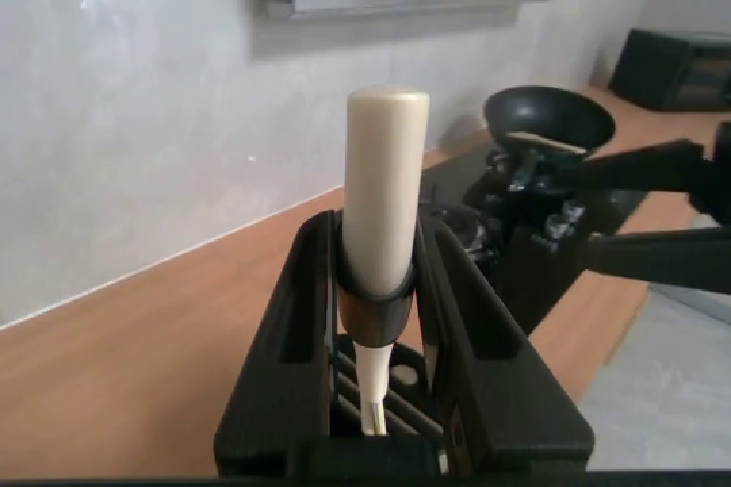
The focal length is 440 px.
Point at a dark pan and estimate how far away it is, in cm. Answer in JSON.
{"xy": [548, 119], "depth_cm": 106.0}
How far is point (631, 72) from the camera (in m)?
1.518
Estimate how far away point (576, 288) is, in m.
0.604
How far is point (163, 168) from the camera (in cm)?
68.8
